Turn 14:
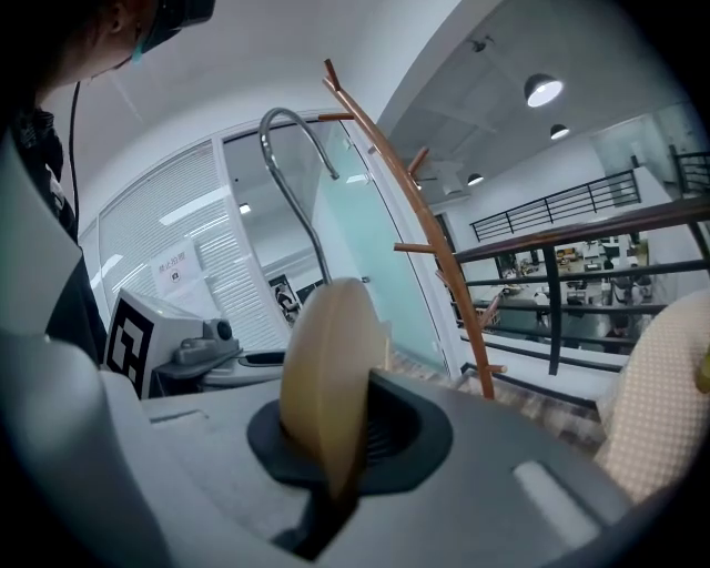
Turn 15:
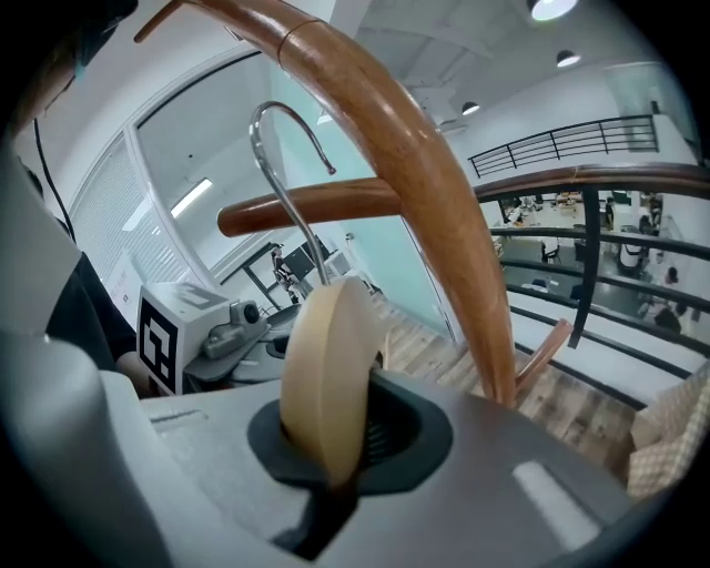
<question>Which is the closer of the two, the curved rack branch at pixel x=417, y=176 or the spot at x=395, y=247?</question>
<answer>Pretty sure it's the curved rack branch at pixel x=417, y=176.</answer>
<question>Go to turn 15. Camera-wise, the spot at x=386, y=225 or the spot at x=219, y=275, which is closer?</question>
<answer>It looks like the spot at x=386, y=225 is nearer.</answer>
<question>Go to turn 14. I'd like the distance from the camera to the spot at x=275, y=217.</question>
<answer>Approximately 141.6 inches.</answer>
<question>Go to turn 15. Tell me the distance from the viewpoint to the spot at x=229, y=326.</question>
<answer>Looks like 4.7 inches.</answer>
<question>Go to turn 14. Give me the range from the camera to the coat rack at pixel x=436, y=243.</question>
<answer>Somewhere near 12.9 inches.</answer>
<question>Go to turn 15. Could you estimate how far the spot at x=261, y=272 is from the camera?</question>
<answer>About 139.6 inches from the camera.</answer>
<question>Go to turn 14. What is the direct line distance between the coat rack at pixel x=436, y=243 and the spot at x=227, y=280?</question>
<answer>Close to 37.9 inches.</answer>
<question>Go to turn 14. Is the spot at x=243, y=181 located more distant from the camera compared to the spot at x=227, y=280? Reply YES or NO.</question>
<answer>YES.</answer>
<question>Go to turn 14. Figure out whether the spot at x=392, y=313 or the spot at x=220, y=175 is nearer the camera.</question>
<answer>Should be the spot at x=220, y=175.</answer>
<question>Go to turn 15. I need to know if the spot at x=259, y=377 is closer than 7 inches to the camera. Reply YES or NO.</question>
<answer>YES.</answer>
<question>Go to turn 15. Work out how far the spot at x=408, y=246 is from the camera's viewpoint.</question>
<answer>37.7 inches, roughly.</answer>
